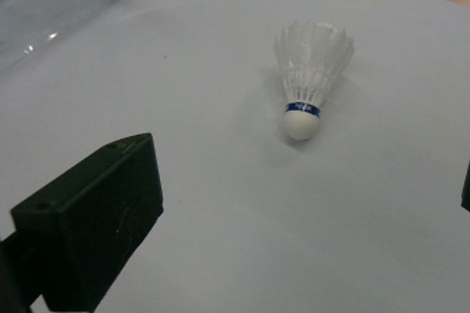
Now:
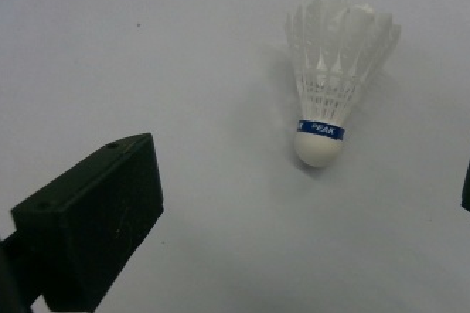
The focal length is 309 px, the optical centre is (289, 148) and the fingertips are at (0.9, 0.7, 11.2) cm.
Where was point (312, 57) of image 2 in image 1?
[292, 59]
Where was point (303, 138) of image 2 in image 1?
[289, 115]
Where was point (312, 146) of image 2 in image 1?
[296, 121]
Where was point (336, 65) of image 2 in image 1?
[309, 63]
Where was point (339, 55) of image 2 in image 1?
[310, 56]
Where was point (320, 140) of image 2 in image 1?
[302, 115]
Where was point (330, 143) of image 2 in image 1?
[310, 118]
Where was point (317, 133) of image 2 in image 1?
[299, 110]
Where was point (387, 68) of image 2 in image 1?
[350, 76]
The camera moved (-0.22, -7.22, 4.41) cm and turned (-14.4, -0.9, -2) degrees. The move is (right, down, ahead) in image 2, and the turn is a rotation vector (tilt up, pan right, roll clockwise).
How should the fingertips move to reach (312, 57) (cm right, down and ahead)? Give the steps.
Match in image 1: (292, 59)
Lens distortion: small
With the camera's turn undone = (292, 59) rotated by (14.4, 0.9, 2) degrees = (302, -34)
Parallax in y = -34 - 57 = -91 px
Pixels from centre = -34 - 148 = -182 px
Depth = (focal length * move down - pixels from centre * move ahead) / parallax = (309 * (-7.22) - (-182) * 4.41) / (-91) = (-2230.98 - (-802.62)) / (-91) = -1428.36 / (-91) = 15.7 cm
Right of the camera = (x - centre x) * depth / focal length = (312 - 289) * 15.7 / 309 = 1.2 cm
Down from the camera = (y - centre y) * depth / focal length = (57 - 148) * 15.7 / 309 = -4.6 cm
Offset = (right, down, depth) - fingertips = (1.2, -4.6, 15.7) - (0.9, 0.7, 11.2) = (0.3, -5.3, 4.5) cm
Would the fingertips close on that exact spot? no
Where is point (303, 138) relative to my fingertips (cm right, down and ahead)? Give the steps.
Match in image 1: (289, 115)
Lens distortion: small
With the camera's turn undone = (289, 115) rotated by (14.4, 0.9, 2) degrees = (297, 33)
Parallax in y = 33 - 138 = -105 px
Pixels from centre = 33 - 148 = -115 px
Depth = (focal length * move down - pixels from centre * move ahead) / parallax = (309 * (-7.22) - (-115) * 4.41) / (-105) = (-2230.98 - (-507.15)) / (-105) = -1723.83 / (-105) = 16.4 cm
Right of the camera = (x - centre x) * depth / focal length = (303 - 289) * 16.4 / 309 = 0.7 cm
Down from the camera = (y - centre y) * depth / focal length = (138 - 148) * 16.4 / 309 = -0.5 cm
Offset = (right, down, depth) - fingertips = (0.7, -0.5, 16.4) - (0.9, 0.7, 11.2) = (-0.2, -1.2, 5.2) cm
Would the fingertips close on that exact spot? no
